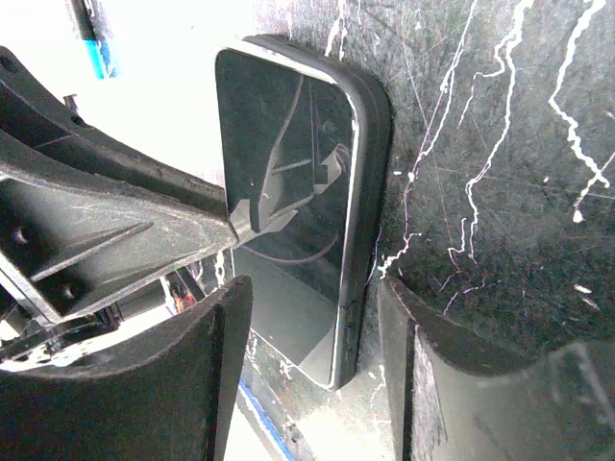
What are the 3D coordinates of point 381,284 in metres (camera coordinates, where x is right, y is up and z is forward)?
(0.025, -0.018, 0.137)

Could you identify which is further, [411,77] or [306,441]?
[306,441]

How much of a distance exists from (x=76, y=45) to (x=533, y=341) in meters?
0.412

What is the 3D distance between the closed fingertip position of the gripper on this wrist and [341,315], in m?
0.025

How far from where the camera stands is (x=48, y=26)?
51.2 centimetres

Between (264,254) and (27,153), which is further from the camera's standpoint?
(264,254)

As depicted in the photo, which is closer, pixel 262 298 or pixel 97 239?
pixel 97 239

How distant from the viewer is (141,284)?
185 millimetres

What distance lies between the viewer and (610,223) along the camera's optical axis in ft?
0.267

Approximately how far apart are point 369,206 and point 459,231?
32 millimetres

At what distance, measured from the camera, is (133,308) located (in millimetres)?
418

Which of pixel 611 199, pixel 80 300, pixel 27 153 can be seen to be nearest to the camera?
pixel 611 199

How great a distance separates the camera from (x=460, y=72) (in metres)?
0.098

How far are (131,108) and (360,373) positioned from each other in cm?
28.9

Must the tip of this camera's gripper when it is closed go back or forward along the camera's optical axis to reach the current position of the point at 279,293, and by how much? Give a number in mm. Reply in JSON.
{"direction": "forward", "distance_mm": 51}

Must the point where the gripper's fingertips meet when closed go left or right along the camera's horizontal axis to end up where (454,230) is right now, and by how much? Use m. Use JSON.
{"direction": "right", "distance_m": 0.040}

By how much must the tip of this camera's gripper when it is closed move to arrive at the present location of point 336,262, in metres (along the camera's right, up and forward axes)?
(0.009, 0.007, 0.003)

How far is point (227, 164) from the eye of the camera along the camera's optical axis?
0.615 ft

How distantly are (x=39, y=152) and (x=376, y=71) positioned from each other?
140 mm

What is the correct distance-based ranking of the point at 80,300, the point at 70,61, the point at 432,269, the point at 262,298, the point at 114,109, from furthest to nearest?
the point at 70,61 → the point at 114,109 → the point at 262,298 → the point at 80,300 → the point at 432,269

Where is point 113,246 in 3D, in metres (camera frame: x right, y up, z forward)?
(-0.081, -0.007, 0.179)

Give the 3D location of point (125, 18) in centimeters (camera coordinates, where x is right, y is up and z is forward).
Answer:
(-12.1, 14.2, 28.6)

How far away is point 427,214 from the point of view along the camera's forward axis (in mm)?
123

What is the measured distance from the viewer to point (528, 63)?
8.4 cm

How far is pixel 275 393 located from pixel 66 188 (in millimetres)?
218

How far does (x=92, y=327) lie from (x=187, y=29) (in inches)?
11.01

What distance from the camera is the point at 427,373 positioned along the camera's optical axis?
0.239ft
